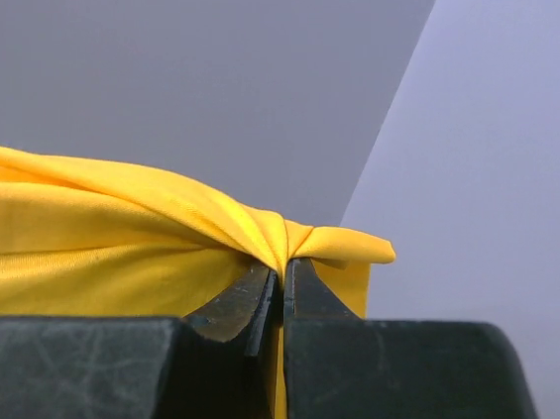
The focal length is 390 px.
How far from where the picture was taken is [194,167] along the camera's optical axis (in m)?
0.765

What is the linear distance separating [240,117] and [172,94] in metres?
0.118

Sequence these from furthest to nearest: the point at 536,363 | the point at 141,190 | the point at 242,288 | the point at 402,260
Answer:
the point at 402,260 > the point at 536,363 > the point at 141,190 > the point at 242,288

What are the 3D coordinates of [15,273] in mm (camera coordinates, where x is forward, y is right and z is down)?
(126, -83, 20)

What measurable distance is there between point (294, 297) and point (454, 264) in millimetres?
421

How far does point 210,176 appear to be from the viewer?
0.783 metres

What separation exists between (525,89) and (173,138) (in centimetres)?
55.8

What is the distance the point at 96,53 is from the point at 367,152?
49.4 cm

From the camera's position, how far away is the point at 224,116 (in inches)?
27.12

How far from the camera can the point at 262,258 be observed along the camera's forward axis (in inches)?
4.64

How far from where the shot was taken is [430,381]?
3.0cm

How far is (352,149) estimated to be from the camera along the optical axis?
74.8 centimetres

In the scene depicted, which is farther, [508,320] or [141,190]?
[508,320]

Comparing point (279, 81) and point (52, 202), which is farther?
point (279, 81)

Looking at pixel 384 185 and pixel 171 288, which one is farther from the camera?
pixel 384 185

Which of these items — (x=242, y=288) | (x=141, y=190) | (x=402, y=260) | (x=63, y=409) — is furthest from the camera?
(x=402, y=260)

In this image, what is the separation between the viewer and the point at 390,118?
0.674 metres

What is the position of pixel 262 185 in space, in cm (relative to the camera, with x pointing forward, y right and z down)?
(80.4, -3.6, -4.9)

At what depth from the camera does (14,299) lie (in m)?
0.126

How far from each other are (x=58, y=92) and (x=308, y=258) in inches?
26.51

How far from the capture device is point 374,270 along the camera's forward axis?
0.669m

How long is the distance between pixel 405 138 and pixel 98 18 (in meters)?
0.494

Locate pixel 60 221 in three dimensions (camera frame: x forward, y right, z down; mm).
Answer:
(127, -70, 4)
